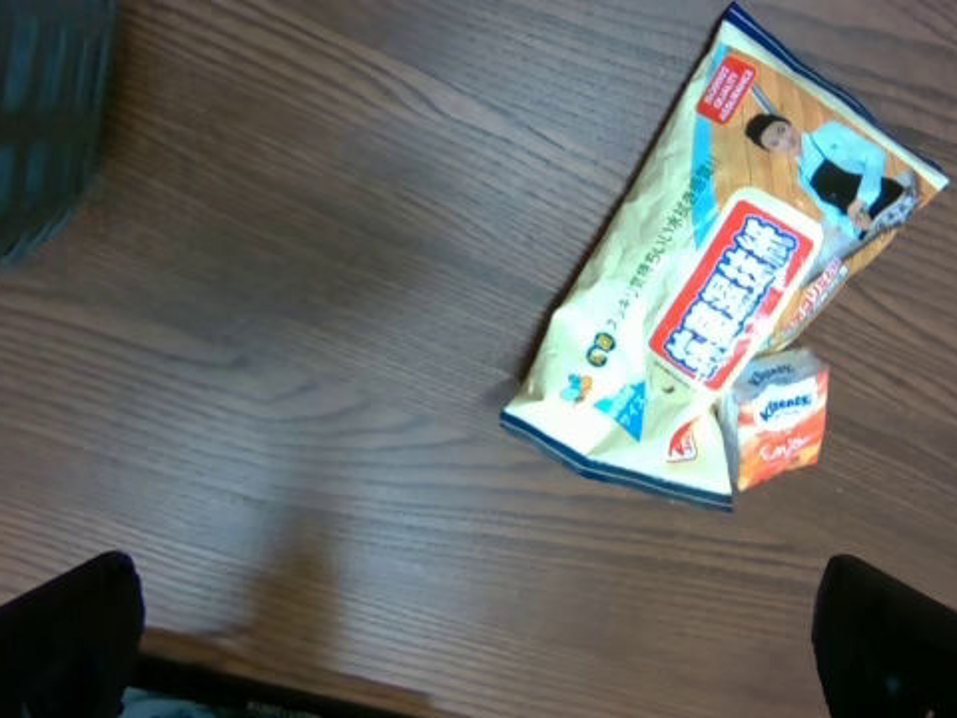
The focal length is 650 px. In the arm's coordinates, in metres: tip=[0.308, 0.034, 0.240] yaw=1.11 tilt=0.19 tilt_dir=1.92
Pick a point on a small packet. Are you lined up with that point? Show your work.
Small packet: pixel (774, 401)
Spot straight below the gripper: (404, 272)
Error right in the image ≈ 0.193 m
Error up in the image ≈ -0.064 m
Image right, in the arm's axes = (cos(yaw), sin(yaw)) = (cos(1.11), sin(1.11)) = (0.445, 0.896)
Image up, in the arm's axes = (-sin(yaw), cos(yaw)) = (-0.896, 0.445)
Move = error right * image right + error up * image up = 0.193 * (0.445, 0.896) + (-0.064) * (-0.896, 0.445) = (0.143, 0.144) m
Target = tip + move = (0.308, 0.034) + (0.143, 0.144) = (0.451, 0.178) m
Length of the move = sqrt(0.143^2 + 0.144^2) = 0.203 m
Lined up (within 0.02 m)? 0.203 >= 0.02, so no
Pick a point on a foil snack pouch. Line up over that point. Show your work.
Foil snack pouch: pixel (778, 190)
Spot straight below the gripper: (404, 272)
Error right in the image ≈ 0.186 m
Error up in the image ≈ 0.043 m
Image right, in the arm's axes = (cos(yaw), sin(yaw)) = (cos(1.11), sin(1.11)) = (0.445, 0.896)
Image up, in the arm's axes = (-sin(yaw), cos(yaw)) = (-0.896, 0.445)
Move = error right * image right + error up * image up = 0.186 * (0.445, 0.896) + 0.043 * (-0.896, 0.445) = (0.044, 0.186) m
Target = tip + move = (0.308, 0.034) + (0.044, 0.186) = (0.352, 0.220) m
Length of the move = sqrt(0.044^2 + 0.186^2) = 0.191 m
Lined up before moving (within 0.02 m)? 0.191 >= 0.02, so no
